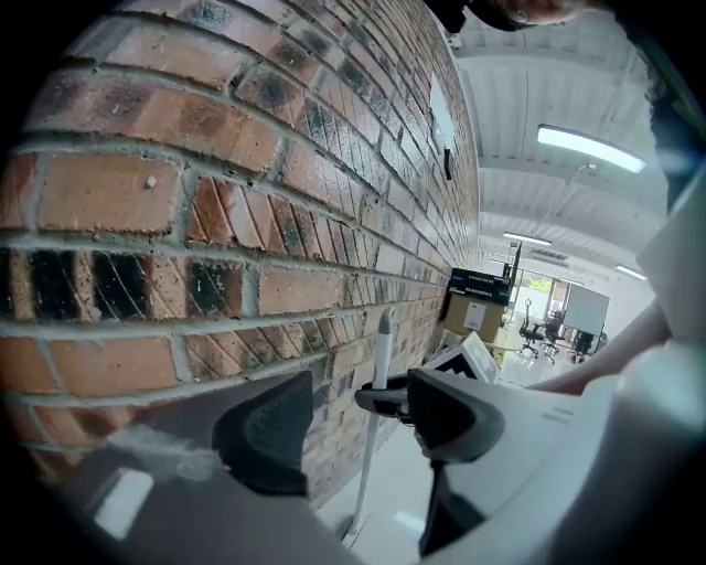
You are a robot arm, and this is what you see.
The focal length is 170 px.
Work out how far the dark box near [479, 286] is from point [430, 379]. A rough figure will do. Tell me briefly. Just about 103 cm.
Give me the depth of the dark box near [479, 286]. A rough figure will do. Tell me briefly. Looks like 85 cm.
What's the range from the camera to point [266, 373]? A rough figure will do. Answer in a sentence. I'd estimate 16 cm.
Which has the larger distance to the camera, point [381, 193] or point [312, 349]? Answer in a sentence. The more distant is point [381, 193].
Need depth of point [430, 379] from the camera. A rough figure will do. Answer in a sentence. That's 7 cm.
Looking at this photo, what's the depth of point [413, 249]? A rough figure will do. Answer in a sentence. That's 39 cm.
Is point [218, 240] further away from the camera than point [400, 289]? no
